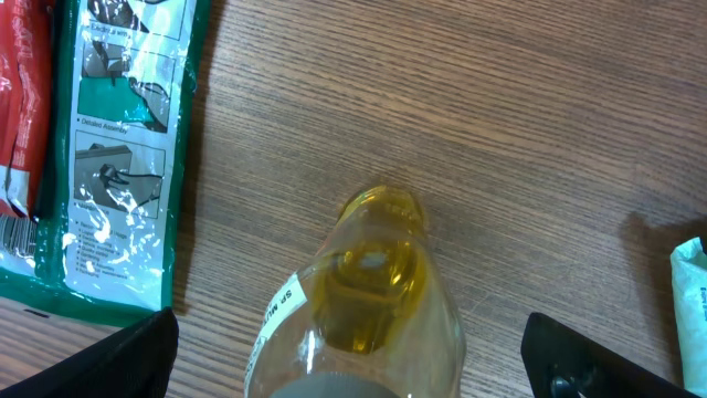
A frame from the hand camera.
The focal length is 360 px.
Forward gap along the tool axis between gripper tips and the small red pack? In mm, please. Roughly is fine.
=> 121 mm
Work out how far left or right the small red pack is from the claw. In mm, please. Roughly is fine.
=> left: 170 mm
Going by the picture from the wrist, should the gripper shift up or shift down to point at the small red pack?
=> up
